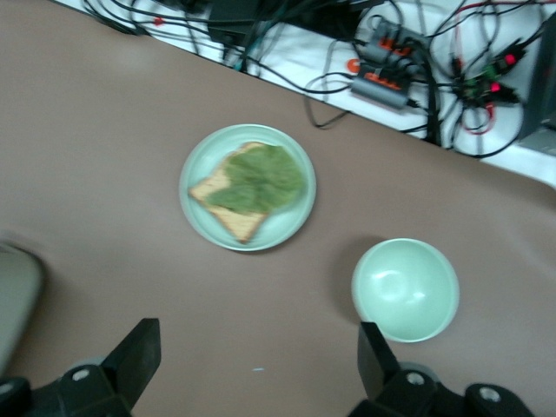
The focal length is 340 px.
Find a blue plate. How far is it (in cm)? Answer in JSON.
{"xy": [284, 221], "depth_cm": 51.2}
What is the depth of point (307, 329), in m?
0.488
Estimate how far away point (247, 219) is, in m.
0.501
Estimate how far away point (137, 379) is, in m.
0.128
